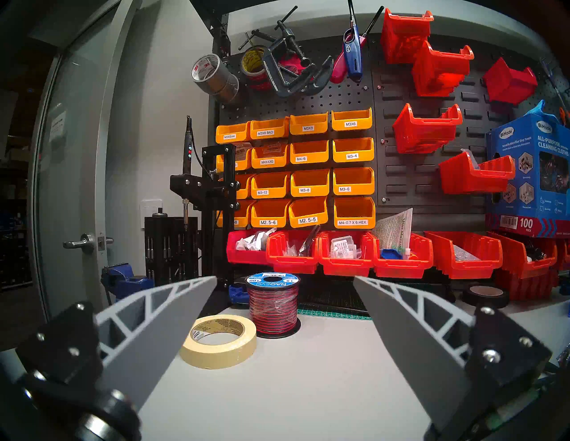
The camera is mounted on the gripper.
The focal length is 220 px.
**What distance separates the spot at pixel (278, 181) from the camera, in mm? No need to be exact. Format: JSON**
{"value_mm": 559}

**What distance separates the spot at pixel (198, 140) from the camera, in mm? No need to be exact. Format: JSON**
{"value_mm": 807}

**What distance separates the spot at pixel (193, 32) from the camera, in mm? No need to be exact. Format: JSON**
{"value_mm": 807}

